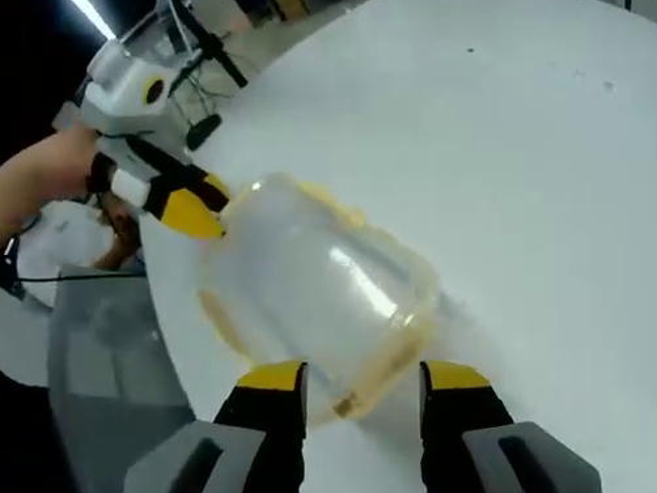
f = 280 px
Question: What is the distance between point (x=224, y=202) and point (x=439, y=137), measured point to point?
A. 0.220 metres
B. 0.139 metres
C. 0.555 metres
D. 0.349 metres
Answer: A.

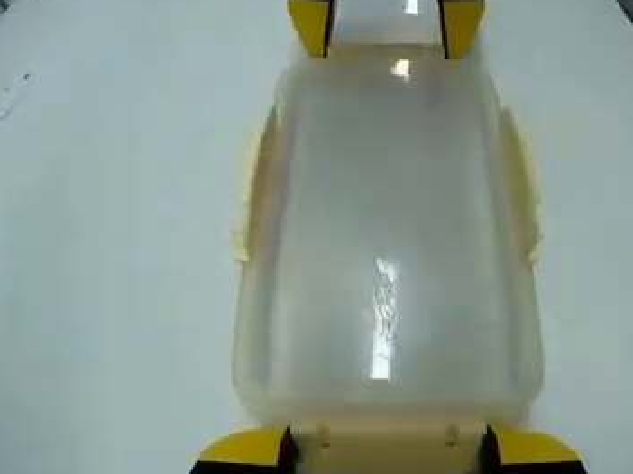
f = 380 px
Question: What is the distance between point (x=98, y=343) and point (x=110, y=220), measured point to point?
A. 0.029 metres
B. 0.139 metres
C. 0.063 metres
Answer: C.

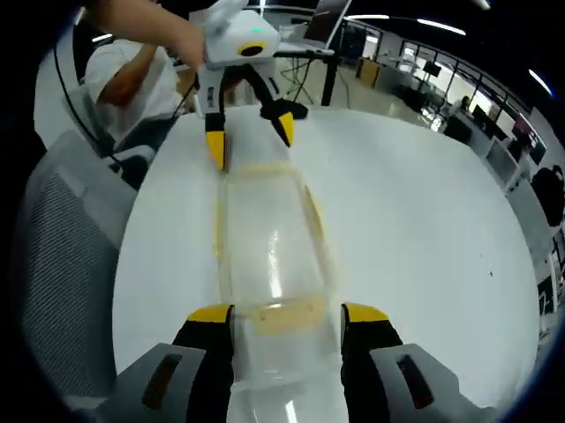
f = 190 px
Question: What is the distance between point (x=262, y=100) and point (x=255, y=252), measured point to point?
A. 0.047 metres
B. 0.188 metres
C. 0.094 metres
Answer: B.

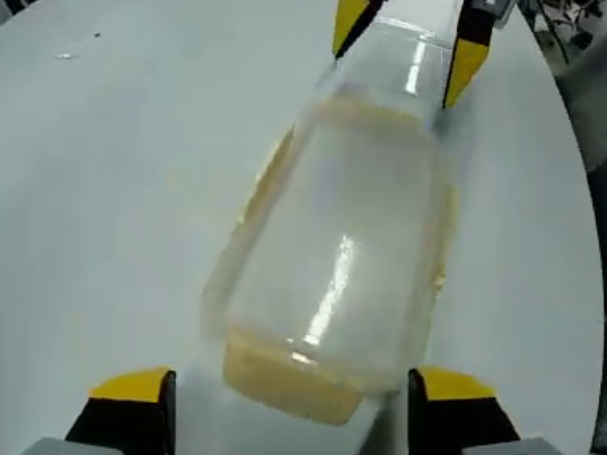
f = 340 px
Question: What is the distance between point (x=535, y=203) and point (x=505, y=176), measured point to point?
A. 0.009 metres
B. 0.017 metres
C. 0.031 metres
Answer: C.

